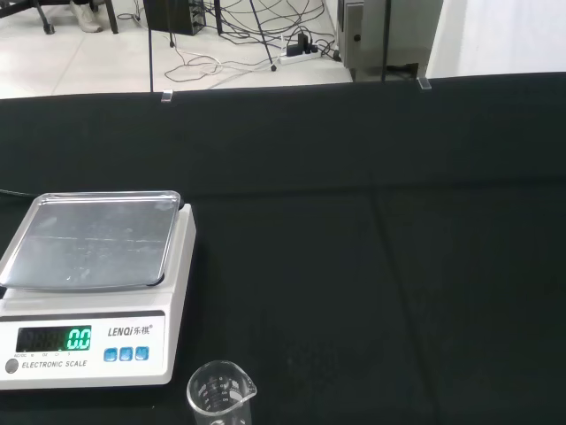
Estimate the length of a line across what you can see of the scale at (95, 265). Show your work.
True size ~ 18.8 cm
Edges: (6, 290), (185, 290)
Apparent size = 185 - 6 = 179 px
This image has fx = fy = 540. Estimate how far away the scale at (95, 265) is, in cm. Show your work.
Depth = focal length * true size / apparent size = 540 * 18.8 / 179 = 56.7 cm
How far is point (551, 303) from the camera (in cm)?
63.1
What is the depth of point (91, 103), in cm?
101.2
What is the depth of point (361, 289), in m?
0.651
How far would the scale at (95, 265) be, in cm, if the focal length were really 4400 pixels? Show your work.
Depth = focal length * true size / apparent size = 4400 * 18.8 / 179 = 462.1 cm
